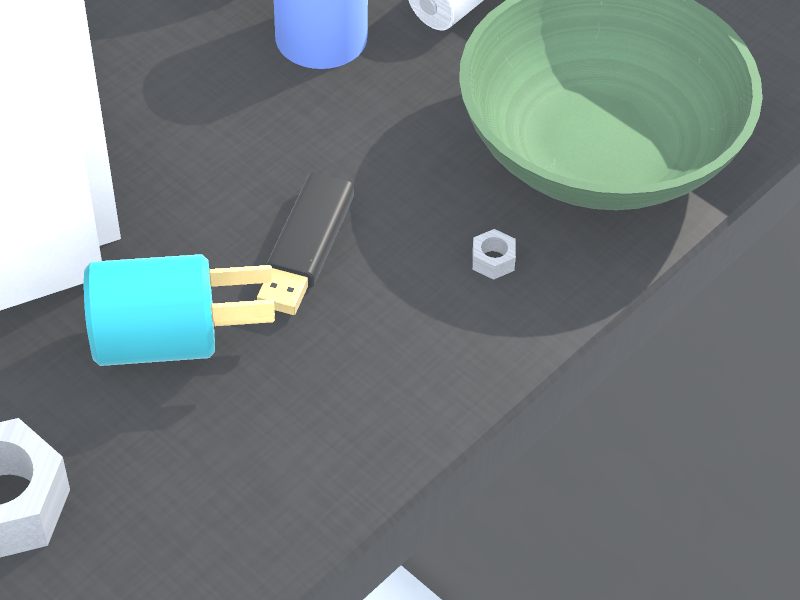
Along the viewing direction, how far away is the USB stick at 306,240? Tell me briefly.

Roughly 22.0 inches from the viewpoint.

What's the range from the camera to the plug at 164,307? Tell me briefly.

Looks like 20.3 inches.

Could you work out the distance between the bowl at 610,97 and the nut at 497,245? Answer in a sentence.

It's about 2.9 inches.

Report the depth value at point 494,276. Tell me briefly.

22.0 inches or so.

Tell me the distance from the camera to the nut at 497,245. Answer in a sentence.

It's roughly 22.3 inches from the lens.

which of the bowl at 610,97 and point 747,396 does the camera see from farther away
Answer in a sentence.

That's point 747,396.

